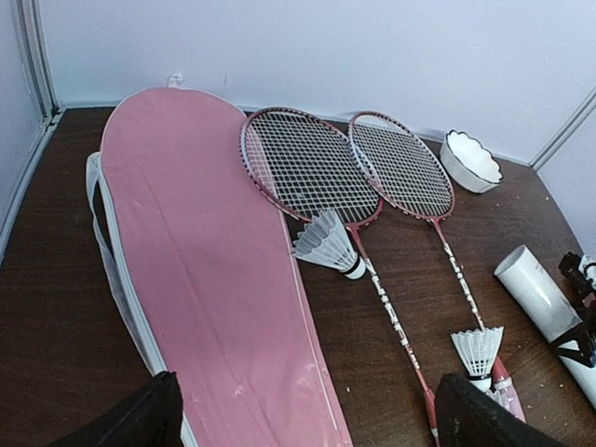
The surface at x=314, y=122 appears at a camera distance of 49 cm.
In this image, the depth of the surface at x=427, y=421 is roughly 27 cm.
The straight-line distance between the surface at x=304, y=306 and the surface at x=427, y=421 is 18 cm.
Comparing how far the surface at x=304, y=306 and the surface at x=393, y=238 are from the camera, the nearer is the surface at x=304, y=306.
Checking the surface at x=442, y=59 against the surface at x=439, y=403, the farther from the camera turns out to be the surface at x=442, y=59.
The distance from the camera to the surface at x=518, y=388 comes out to 32 cm.
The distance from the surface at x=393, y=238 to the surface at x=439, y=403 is 32 cm.
